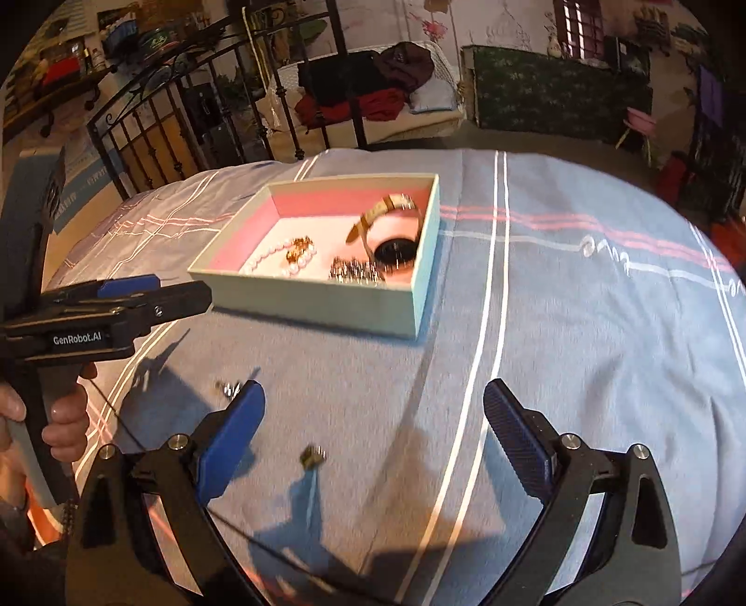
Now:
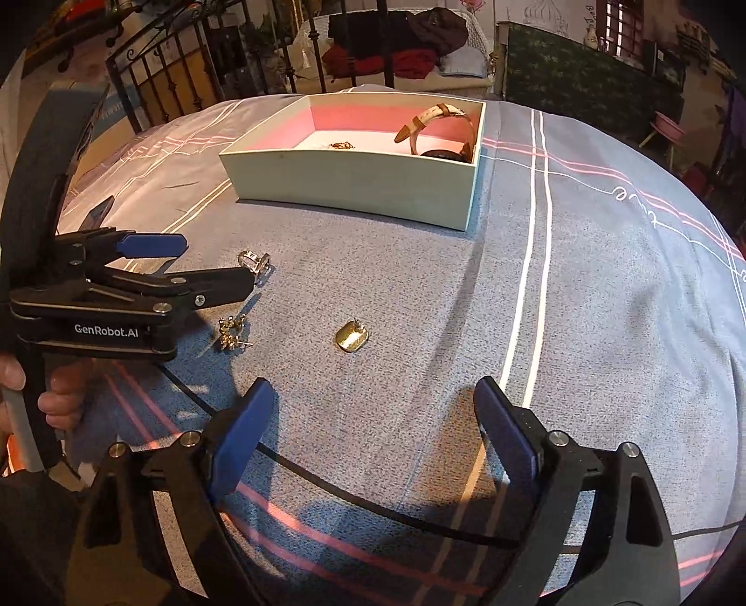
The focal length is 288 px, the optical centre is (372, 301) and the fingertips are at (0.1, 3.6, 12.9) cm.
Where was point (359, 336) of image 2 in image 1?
[317, 458]
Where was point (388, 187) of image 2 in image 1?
[336, 309]
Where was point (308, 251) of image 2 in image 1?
[274, 375]
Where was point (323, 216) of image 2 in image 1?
[286, 333]
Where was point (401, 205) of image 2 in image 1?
[354, 322]
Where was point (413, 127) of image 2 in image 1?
[361, 228]
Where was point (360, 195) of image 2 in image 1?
[316, 314]
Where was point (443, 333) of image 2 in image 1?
[389, 451]
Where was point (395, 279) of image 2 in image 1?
[348, 402]
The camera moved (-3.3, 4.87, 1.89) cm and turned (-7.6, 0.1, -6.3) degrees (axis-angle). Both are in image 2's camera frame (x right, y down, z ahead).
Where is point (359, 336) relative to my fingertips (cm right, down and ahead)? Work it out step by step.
Same point in image 1: (317, 458)
Lens distortion: too large to triangulate
Estimated depth: about 13.4 cm
Right of the camera = (x - centre x) * depth / focal length = (359 - 372) * 13.4 / 288 = -0.6 cm
Down from the camera = (y - centre y) * depth / focal length = (336 - 301) * 13.4 / 288 = 1.6 cm
From the fingertips = (right, down, depth) - fingertips = (-0.6, 1.6, 13.4) - (0.1, 3.6, 12.9) = (-0.7, -2.0, 0.5) cm
Would the fingertips close on that exact spot? maybe
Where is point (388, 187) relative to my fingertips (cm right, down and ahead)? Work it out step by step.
Same point in image 1: (336, 309)
Lens distortion: too large to triangulate
Estimated depth: about 17.1 cm
Right of the camera: about 1.0 cm
Down from the camera: about -7.1 cm
From the fingertips = (right, down, depth) - fingertips = (1.0, -7.1, 17.1) - (0.1, 3.6, 12.9) = (0.9, -10.7, 4.2) cm
Would the fingertips close on that exact spot? no
